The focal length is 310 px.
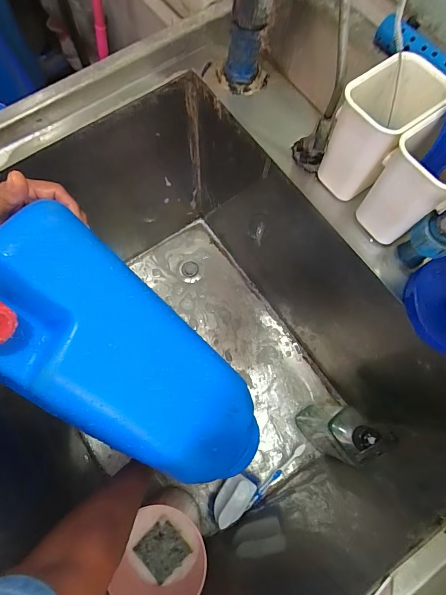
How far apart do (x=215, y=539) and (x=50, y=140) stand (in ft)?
2.533

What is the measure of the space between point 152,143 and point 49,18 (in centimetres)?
123.5

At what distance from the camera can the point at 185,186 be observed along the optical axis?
707mm

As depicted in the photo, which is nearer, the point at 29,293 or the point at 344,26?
the point at 29,293

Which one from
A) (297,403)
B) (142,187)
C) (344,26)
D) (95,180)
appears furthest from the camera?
(297,403)

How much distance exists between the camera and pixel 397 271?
15.33 inches

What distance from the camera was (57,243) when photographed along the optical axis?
29.7 centimetres

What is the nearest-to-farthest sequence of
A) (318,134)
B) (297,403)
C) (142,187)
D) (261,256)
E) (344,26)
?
(344,26)
(318,134)
(142,187)
(297,403)
(261,256)

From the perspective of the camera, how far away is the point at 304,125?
0.448 meters

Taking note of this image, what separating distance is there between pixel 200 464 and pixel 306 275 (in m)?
0.611

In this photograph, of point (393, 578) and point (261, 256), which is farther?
point (261, 256)

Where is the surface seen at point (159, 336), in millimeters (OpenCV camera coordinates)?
(-74, 47, 358)

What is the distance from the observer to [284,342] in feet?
2.476

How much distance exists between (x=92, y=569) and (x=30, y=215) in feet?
1.104

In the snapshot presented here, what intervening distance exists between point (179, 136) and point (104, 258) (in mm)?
345

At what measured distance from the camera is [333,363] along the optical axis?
2.448 feet

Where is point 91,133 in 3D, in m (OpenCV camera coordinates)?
(-0.192, -0.236, 0.460)

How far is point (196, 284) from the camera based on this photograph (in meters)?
0.797

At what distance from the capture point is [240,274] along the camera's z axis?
0.807 m

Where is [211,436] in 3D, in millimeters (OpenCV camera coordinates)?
(-16, 183, 400)

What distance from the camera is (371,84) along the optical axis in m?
0.340

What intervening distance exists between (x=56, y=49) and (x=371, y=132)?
1.687 meters

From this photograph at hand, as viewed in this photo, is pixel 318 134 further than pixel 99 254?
Yes
